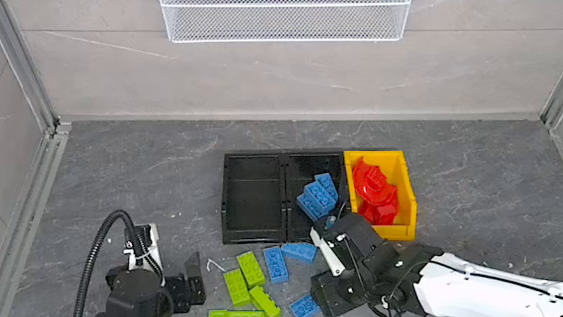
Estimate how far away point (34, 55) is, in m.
1.137
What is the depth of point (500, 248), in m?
1.019
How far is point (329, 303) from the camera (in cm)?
79.1
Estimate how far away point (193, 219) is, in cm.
105.8
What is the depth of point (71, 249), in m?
1.018
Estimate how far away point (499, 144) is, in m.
1.187
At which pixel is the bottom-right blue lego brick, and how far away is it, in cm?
(324, 181), 108.5 cm
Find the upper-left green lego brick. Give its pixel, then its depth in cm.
(240, 294), 93.5 cm
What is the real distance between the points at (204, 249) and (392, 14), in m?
0.573
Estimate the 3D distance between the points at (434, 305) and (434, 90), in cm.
71.6
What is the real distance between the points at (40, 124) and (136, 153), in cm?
26.5
